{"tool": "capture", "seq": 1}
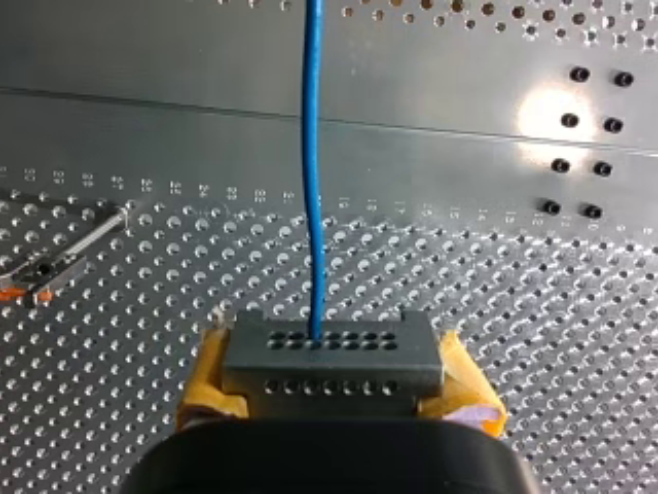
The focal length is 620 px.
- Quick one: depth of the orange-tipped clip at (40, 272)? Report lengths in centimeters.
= 32.1
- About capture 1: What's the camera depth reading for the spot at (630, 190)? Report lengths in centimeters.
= 44.1
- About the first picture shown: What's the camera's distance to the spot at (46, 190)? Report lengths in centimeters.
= 43.4
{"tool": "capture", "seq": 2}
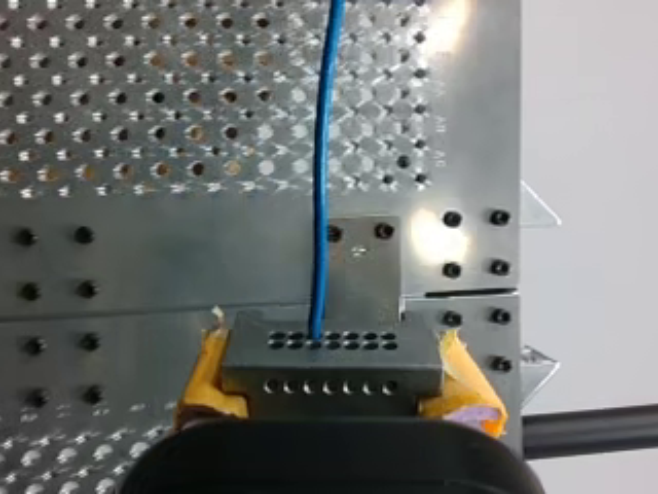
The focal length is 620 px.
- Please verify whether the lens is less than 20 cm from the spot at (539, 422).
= no
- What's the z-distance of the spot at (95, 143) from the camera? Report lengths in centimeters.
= 34.4
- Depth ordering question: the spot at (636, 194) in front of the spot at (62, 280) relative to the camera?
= no
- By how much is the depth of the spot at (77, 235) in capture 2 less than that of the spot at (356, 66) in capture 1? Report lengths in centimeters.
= 7.1
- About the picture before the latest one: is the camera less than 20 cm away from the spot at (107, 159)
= no
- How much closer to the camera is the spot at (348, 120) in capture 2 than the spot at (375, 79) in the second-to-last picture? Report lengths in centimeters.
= 5.8
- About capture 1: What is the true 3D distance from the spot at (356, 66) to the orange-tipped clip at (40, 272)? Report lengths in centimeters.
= 23.4
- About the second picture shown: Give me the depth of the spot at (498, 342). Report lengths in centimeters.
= 37.7
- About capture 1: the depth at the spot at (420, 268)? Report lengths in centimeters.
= 45.8
